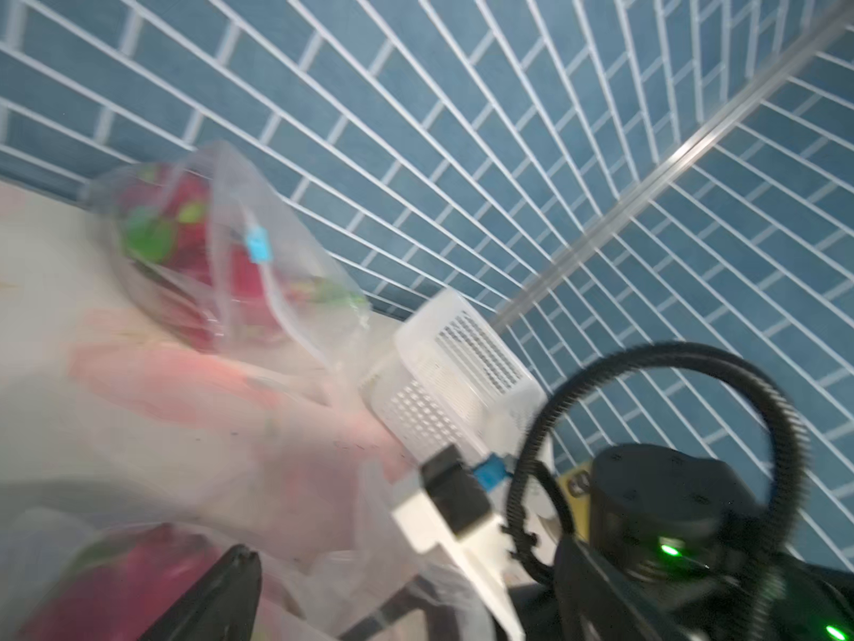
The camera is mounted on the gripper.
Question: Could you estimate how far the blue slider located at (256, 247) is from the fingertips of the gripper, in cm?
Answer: Around 23.5 cm, I'd say.

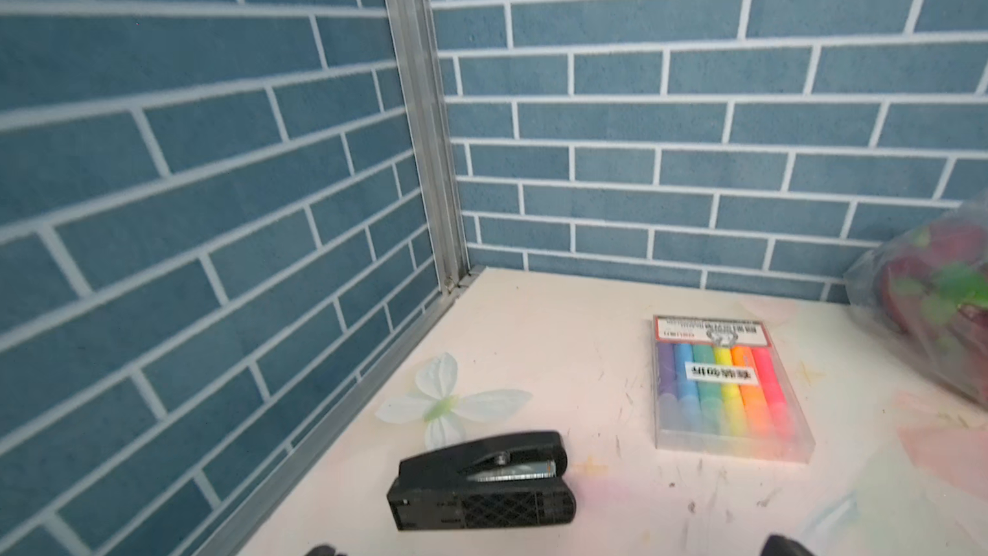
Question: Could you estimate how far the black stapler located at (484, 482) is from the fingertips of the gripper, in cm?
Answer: Around 15.9 cm, I'd say.

